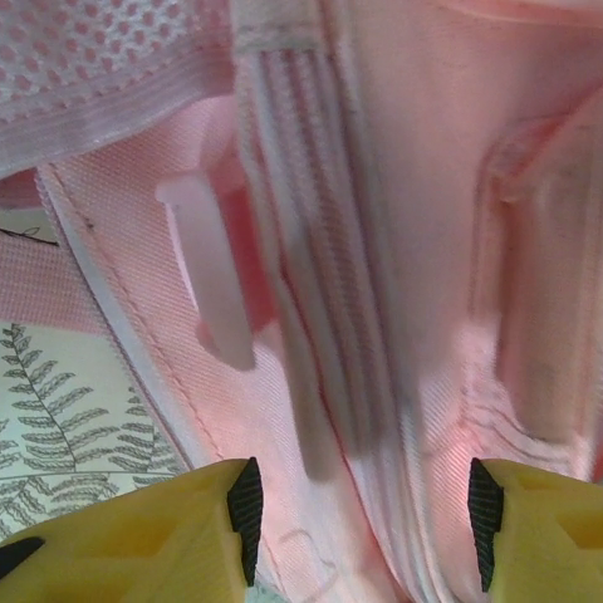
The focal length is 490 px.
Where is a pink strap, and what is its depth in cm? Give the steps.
Position in the image: (19, 279)
Opposite edges: (22, 322), (34, 241)
Apparent size = √((34 − 22)² + (322 − 241)²) = 82 px
True size ≈ 2.5 cm
Depth = focal length × true size ÷ apparent size = 490 × 2.5 ÷ 82 = 14.9 cm
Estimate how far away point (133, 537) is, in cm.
7.2
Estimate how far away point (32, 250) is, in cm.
14.8
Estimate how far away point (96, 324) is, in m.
0.163
